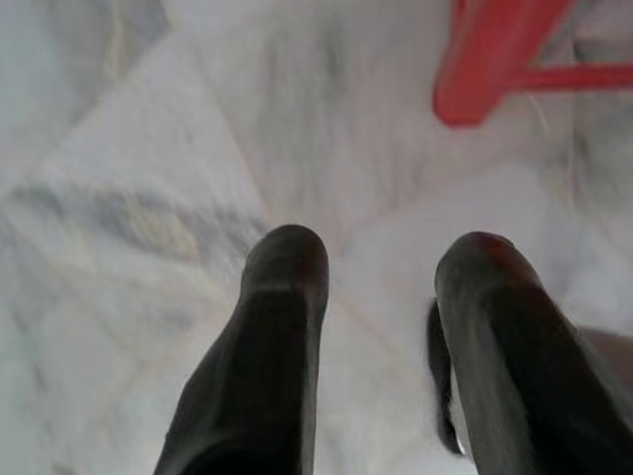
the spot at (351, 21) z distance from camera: 65.3 centimetres
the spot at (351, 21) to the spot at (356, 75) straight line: 7.4 centimetres
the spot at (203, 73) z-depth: 68.4 centimetres
